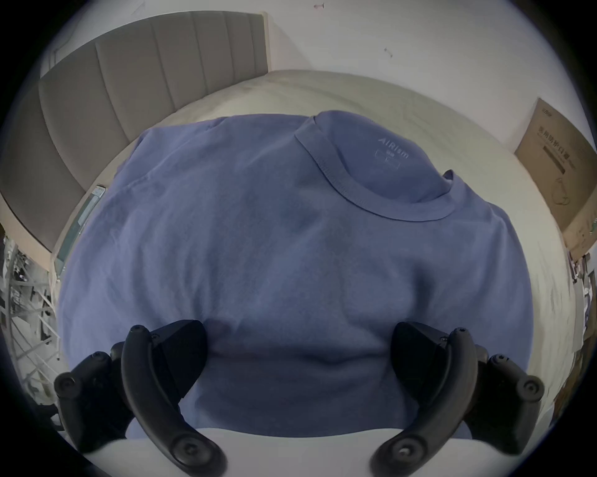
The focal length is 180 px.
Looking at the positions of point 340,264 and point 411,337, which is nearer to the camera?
point 411,337

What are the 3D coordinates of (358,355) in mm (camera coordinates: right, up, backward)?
(31, -61, -76)

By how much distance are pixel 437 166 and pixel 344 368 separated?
219mm

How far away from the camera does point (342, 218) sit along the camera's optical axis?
0.112 meters

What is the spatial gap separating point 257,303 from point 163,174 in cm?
15.8

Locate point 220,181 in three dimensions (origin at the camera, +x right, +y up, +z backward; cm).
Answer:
(-6.1, 4.5, -12.5)

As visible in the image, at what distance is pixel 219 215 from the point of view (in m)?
0.113

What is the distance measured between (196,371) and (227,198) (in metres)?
0.110

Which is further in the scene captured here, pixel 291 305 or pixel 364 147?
pixel 364 147

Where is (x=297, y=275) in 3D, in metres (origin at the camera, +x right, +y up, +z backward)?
(-0.001, -0.019, -0.093)

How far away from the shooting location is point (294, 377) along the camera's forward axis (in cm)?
7.1

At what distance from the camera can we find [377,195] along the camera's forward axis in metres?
0.122

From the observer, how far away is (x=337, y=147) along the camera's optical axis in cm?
12.7

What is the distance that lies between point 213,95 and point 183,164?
42.2 centimetres

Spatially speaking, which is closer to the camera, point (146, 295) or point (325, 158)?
point (146, 295)

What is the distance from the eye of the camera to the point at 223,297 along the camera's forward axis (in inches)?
3.47

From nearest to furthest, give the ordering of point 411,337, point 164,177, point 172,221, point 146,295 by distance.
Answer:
1. point 411,337
2. point 146,295
3. point 172,221
4. point 164,177

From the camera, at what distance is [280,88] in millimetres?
318

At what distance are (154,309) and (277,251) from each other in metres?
0.091

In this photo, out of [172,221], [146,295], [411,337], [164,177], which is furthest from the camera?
[164,177]

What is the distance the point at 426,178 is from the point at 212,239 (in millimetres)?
166

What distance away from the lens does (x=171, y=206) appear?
0.117 meters

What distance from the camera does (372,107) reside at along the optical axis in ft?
0.792
